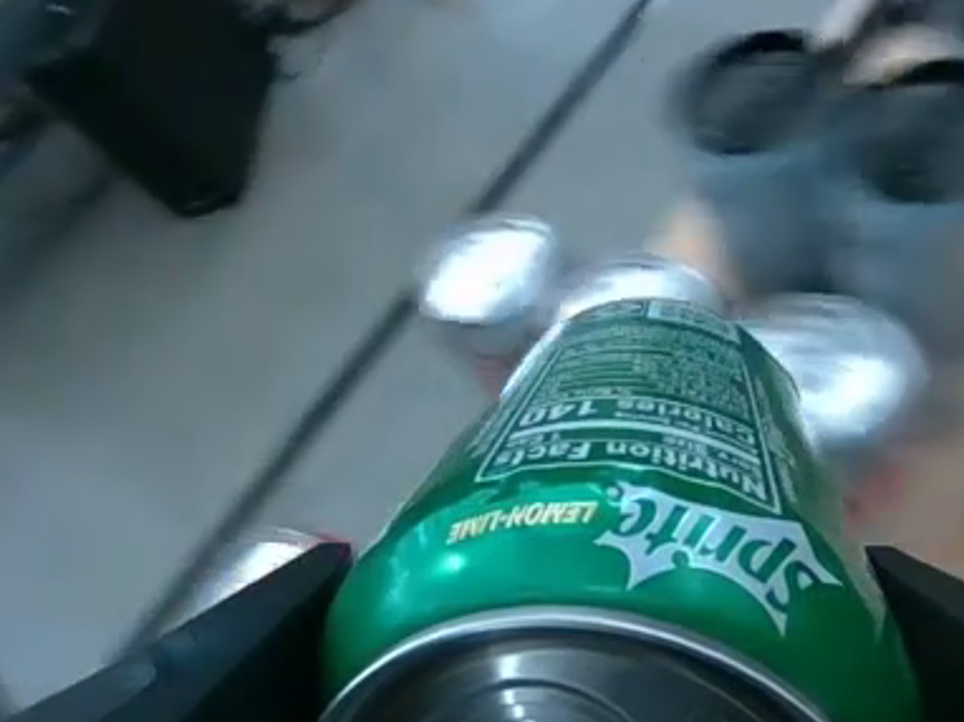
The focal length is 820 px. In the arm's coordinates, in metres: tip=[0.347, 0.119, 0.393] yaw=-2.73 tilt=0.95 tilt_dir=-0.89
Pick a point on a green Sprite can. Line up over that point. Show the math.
Green Sprite can: pixel (622, 559)
Spot straight below the gripper: (602, 581)
Gap right in the picture ≈ 0.012 m
Gap up in the picture ≈ -0.013 m, after correcting for the viewing angle (in raw pixels, the point is above the landing spot)
Picture right, in the arm's axes = (cos(yaw), sin(yaw)) = (cos(-2.73), sin(-2.73)) = (-0.916, -0.400)
Picture up, in the arm's axes = (-sin(yaw), cos(yaw)) = (0.400, -0.916)
Move = gap right × picture right + gap up × picture up = 0.012 × (-0.916, -0.400) + (-0.013) × (0.400, -0.916) = (-0.016, 0.007) m
Target = tip + move = (0.347, 0.119) + (-0.016, 0.007) = (0.331, 0.126) m
Length of the move = √((-0.016)² + 0.007²) = 0.017 m
Lined up before moving (within 0.02 m)? 0.017 < 0.02, so yes
